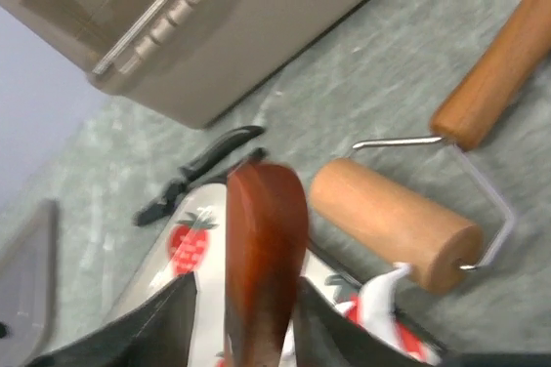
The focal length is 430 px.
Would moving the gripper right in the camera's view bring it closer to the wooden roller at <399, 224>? yes
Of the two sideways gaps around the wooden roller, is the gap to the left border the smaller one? no
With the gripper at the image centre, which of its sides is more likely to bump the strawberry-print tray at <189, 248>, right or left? left
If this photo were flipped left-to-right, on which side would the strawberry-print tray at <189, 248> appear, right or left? right
